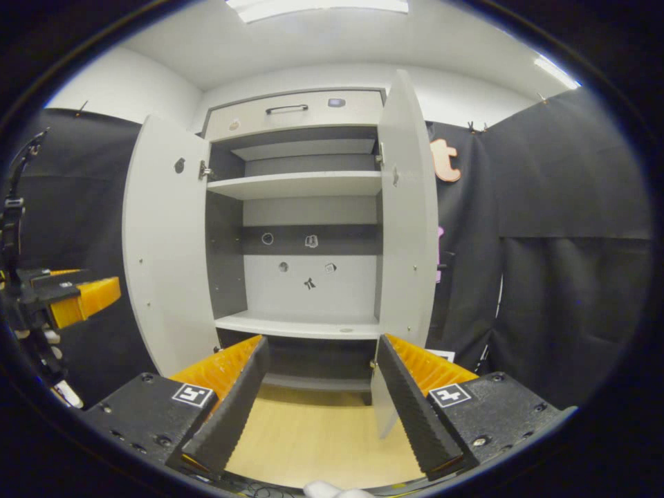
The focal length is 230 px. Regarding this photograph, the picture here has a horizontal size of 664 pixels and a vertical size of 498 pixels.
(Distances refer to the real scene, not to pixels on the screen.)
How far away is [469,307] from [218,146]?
1363 mm

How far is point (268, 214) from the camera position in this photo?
0.842 meters

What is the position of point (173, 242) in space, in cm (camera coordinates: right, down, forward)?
(-35.4, -1.9, 40.5)

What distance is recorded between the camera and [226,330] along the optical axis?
2.015ft

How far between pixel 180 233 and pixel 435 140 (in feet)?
4.126

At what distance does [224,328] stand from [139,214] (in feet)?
1.575

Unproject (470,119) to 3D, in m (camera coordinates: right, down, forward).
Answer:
(0.907, -0.949, 0.984)

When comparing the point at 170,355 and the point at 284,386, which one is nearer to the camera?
the point at 170,355

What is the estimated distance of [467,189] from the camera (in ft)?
3.179

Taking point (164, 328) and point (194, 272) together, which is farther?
point (194, 272)

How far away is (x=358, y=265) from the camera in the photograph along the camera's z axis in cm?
84.0

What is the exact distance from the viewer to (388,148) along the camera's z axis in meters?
0.401

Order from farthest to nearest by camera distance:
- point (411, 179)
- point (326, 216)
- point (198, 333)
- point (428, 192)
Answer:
point (326, 216) → point (198, 333) → point (411, 179) → point (428, 192)

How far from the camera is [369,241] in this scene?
825 millimetres

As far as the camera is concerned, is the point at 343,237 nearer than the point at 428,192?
No

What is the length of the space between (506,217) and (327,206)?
3.105 ft

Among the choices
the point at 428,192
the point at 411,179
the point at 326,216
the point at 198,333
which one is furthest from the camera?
the point at 326,216

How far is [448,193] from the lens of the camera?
0.984 m

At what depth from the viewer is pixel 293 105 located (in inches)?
19.20

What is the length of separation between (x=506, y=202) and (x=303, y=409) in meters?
1.403

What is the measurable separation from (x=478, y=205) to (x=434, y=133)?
0.511 metres

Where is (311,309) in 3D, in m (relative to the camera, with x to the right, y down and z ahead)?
(-0.081, 0.279, 0.867)

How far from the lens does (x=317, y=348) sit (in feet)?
2.525
